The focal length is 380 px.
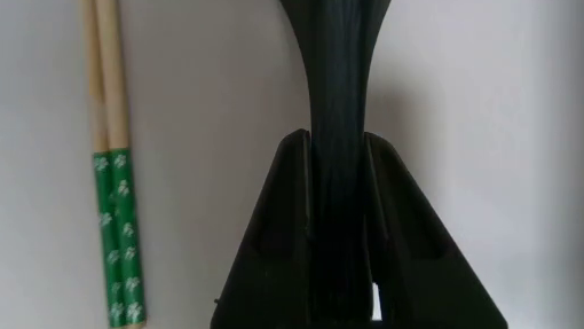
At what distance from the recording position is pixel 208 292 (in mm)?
164

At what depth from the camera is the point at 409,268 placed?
7.8 cm

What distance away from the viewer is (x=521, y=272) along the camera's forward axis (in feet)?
0.519

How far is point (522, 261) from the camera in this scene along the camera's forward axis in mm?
157

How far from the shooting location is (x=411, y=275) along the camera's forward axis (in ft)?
0.250
